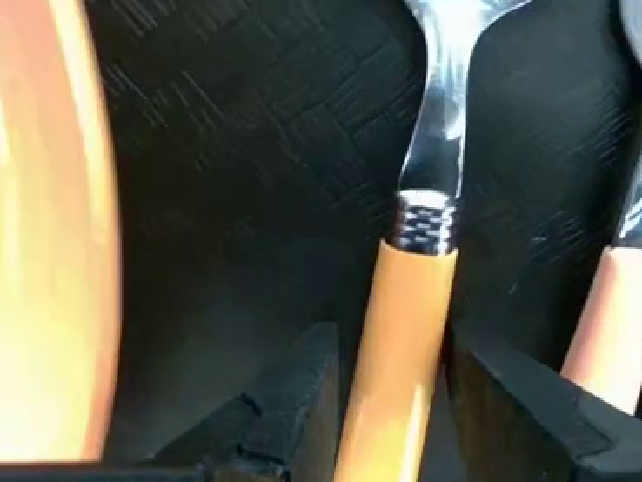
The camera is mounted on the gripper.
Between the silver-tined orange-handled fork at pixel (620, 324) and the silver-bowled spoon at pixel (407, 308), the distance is 3.6 cm.
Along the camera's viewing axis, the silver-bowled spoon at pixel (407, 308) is 9.6 cm out.
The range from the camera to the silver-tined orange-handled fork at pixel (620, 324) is 9.4 cm.
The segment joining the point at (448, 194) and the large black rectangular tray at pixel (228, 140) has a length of 3.9 cm.
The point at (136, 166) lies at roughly 10.1 cm from the camera.
